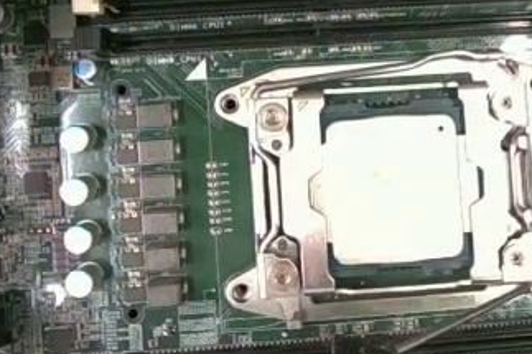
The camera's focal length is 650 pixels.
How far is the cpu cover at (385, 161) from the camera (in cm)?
19.4
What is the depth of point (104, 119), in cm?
19.3
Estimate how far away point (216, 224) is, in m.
0.193
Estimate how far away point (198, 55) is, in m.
0.195
